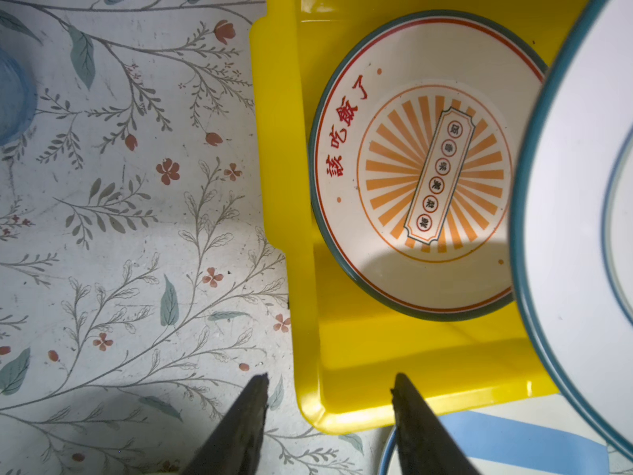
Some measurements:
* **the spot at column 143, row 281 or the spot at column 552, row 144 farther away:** The spot at column 143, row 281
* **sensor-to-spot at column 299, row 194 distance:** 0.11 metres
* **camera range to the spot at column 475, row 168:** 0.20 metres
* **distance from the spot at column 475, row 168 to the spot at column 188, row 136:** 0.22 metres
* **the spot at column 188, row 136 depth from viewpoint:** 0.20 metres
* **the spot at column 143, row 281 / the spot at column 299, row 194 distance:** 0.16 metres
